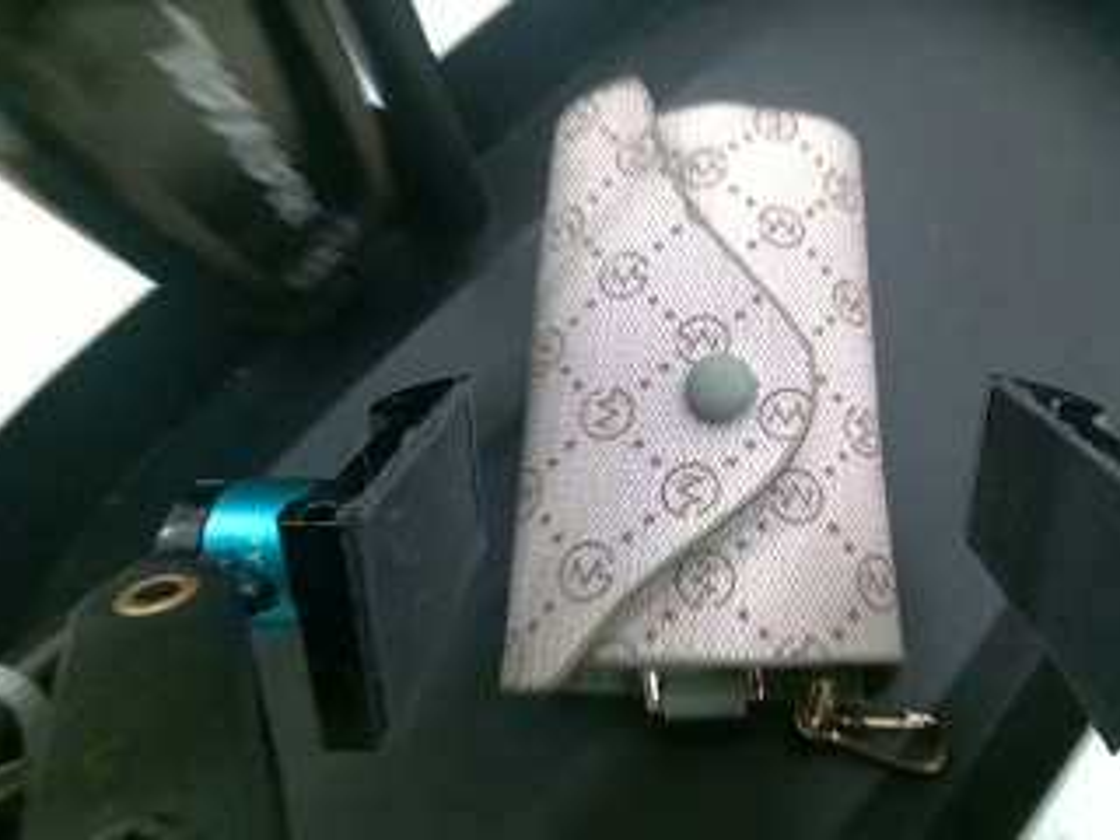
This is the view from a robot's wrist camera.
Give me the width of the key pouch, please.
5.8 centimetres
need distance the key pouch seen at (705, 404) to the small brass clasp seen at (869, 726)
6.2 centimetres
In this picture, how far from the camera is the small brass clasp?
12.7 centimetres
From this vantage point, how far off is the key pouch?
11.3 centimetres
